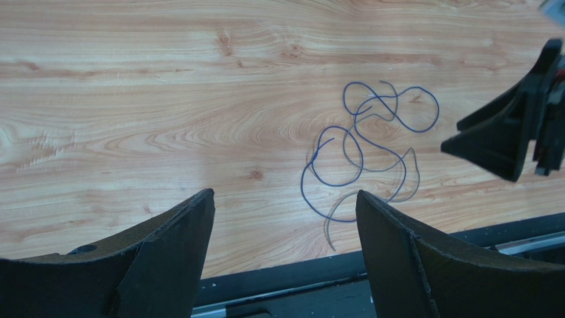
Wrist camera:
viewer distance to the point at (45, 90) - 309 millimetres.
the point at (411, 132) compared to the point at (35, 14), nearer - The point at (35, 14).
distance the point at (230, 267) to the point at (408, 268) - 295 millimetres.
